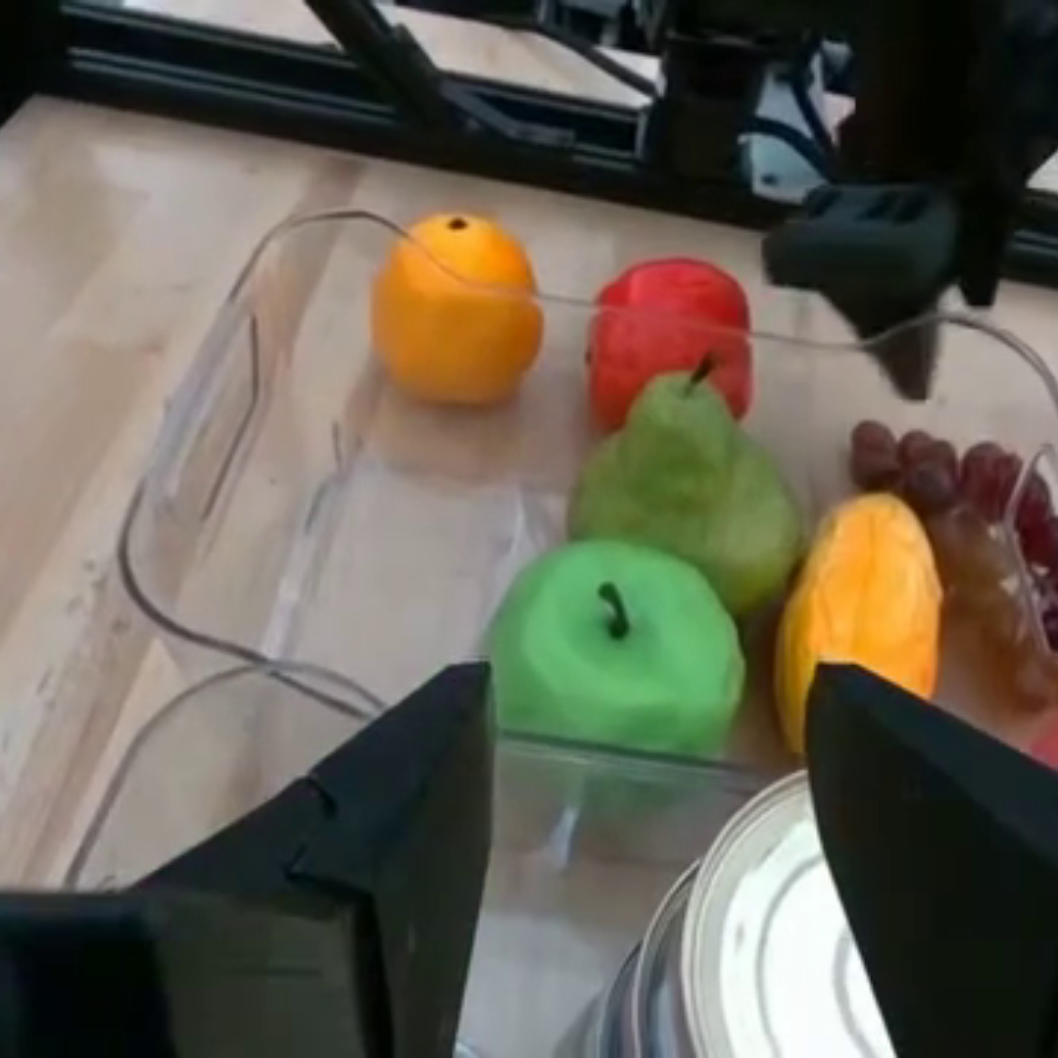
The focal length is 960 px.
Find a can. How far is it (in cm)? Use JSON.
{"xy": [789, 941], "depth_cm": 16.4}
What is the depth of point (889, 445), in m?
0.412
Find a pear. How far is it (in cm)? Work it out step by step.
Pixel: (689, 504)
Edges: (602, 438), (801, 534)
Size in the image = sqrt((801 - 602)^2 + (534 - 438)^2) = 221 px
Physical size ≈ 7.1 cm
Depth = focal length * physical size / size in the image = 960 * 7.1 / 221 = 30.8 cm
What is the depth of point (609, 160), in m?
0.514
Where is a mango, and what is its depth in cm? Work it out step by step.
Pixel: (853, 615)
Edges: (780, 624), (938, 624)
Size in the image = 938 - 780 = 158 px
Physical size ≈ 4.9 cm
Depth = focal length * physical size / size in the image = 960 * 4.9 / 158 = 29.8 cm
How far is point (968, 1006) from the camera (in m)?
0.072
